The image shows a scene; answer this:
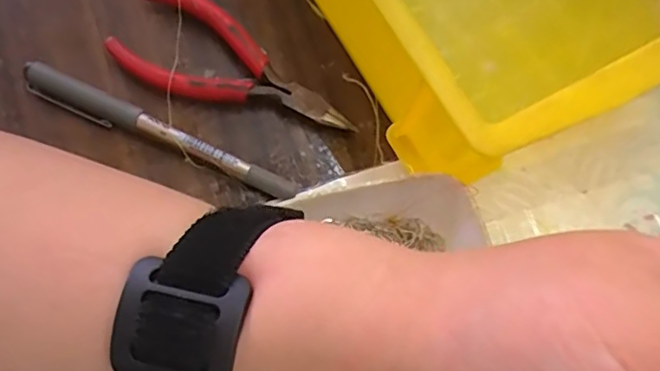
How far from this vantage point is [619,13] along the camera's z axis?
311 mm

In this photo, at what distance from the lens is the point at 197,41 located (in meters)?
0.285

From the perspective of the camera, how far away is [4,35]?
274mm

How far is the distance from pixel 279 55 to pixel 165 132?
7.0 cm

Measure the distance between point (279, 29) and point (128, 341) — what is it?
19.0 cm

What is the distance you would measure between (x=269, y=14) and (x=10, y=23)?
4.94 inches

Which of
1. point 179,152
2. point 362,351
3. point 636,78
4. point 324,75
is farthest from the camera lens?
point 324,75

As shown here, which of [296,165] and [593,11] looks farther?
[593,11]

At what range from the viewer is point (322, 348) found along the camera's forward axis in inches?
5.86

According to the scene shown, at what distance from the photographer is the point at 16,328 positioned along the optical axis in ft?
0.537

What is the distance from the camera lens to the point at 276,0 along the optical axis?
30.2 cm

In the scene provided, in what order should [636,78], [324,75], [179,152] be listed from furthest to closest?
1. [324,75]
2. [179,152]
3. [636,78]

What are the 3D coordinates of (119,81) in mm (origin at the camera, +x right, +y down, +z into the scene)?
(-102, -50, 281)

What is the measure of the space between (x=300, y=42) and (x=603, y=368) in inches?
8.55

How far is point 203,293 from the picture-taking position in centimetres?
15.4

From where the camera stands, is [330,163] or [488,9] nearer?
[330,163]

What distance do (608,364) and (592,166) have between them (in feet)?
0.602

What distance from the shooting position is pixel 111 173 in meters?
0.192

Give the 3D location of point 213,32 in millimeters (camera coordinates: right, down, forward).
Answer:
(-57, -74, 284)

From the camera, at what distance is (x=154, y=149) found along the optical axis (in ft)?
0.882

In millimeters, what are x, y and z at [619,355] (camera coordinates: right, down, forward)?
(58, 34, 121)

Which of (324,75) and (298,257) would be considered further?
(324,75)

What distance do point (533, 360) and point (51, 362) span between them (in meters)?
0.134
